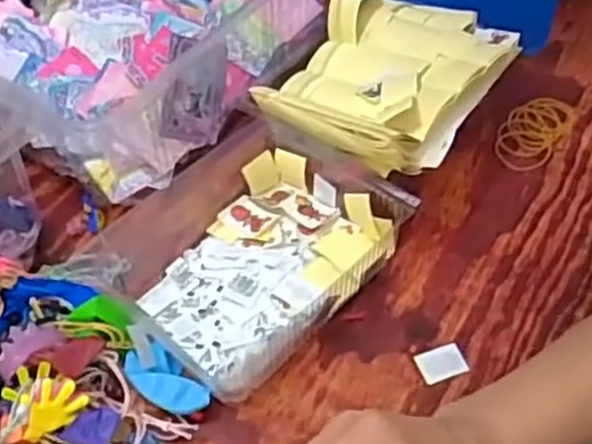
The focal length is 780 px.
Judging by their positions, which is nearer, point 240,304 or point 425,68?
point 240,304

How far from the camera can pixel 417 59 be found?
0.648m

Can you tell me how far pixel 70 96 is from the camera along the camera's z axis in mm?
655

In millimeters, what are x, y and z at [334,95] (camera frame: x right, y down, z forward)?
(31, -105, 640)

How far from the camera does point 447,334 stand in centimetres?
56.1

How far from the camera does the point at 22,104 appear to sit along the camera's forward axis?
0.568 metres

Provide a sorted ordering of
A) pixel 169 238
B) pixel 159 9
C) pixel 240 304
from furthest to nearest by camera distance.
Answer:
1. pixel 159 9
2. pixel 169 238
3. pixel 240 304

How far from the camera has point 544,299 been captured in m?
0.574

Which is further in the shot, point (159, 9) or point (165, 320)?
point (159, 9)

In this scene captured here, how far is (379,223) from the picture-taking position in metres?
0.582

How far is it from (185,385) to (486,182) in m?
0.302

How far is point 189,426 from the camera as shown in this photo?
0.518m

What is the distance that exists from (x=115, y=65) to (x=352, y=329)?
0.312m

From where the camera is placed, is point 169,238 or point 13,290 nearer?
point 13,290

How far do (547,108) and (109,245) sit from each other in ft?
1.313

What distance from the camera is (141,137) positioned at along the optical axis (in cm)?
64.7

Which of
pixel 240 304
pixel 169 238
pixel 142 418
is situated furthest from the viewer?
pixel 169 238

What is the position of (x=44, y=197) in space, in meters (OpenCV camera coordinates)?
(-0.218, -0.021, 0.674)

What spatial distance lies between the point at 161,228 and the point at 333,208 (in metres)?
0.141

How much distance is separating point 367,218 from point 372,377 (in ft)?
0.408

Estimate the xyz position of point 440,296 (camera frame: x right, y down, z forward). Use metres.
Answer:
(0.108, 0.056, 0.581)

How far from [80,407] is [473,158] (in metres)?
0.375

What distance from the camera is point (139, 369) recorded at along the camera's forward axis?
1.751ft
